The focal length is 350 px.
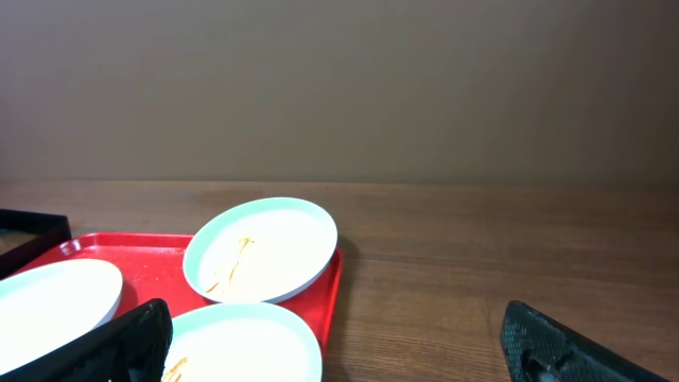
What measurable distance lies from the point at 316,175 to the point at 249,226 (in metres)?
0.217

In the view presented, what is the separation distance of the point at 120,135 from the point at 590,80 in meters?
0.832

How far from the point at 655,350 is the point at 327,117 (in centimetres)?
49.5

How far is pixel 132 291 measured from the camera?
391 millimetres

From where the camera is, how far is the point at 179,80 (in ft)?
2.000

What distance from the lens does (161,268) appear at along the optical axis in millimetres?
427

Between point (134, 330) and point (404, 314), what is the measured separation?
0.296 metres

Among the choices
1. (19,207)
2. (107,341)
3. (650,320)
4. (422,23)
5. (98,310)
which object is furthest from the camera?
(19,207)

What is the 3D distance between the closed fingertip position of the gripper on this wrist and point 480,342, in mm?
262

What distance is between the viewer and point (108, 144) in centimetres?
69.4

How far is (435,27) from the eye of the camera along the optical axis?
1.686ft

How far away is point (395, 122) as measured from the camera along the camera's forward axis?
58.5 centimetres

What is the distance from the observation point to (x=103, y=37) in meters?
0.597

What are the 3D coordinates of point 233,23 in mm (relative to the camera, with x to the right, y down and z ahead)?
(-166, -268, 554)

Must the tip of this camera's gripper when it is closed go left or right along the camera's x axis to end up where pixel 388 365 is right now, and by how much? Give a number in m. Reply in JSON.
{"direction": "right", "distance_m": 0.044}

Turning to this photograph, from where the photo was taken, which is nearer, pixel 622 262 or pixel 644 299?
pixel 644 299

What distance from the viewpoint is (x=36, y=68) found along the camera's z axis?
0.642m

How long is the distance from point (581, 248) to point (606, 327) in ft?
0.424

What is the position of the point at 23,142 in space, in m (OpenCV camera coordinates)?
(-0.663, -0.100, 0.723)

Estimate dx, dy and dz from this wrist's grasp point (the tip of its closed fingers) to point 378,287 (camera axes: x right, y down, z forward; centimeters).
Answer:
(4.6, 7.1, 28.0)

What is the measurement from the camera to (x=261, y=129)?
628 millimetres

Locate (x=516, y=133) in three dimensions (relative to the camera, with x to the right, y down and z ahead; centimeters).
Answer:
(29.6, -9.3, 56.4)

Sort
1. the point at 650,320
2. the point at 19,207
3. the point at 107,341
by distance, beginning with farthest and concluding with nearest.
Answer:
the point at 19,207, the point at 650,320, the point at 107,341

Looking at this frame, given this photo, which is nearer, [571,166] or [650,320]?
[650,320]

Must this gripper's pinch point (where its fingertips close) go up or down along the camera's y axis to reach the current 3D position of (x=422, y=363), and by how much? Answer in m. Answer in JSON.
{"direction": "down", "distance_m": 0.110}

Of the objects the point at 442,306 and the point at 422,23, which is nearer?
the point at 442,306

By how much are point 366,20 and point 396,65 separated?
0.081 metres
